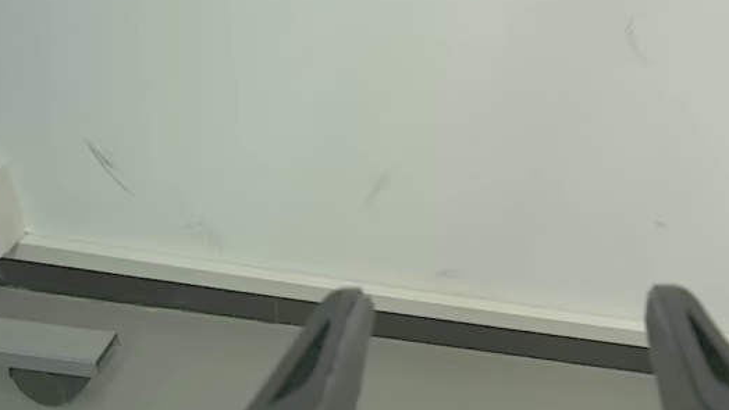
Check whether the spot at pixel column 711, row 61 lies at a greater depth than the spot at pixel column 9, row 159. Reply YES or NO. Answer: NO.
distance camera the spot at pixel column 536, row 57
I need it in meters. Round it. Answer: Around 0.58 meters.
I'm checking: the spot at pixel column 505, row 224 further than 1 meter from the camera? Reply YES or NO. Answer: NO.
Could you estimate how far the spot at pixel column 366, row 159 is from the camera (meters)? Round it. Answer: Around 0.67 meters.
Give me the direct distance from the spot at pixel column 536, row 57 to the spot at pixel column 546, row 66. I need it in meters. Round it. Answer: Around 0.01 meters.
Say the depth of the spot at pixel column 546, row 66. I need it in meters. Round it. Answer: Around 0.58 meters.
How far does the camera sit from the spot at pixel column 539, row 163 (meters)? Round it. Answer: Around 0.63 meters.
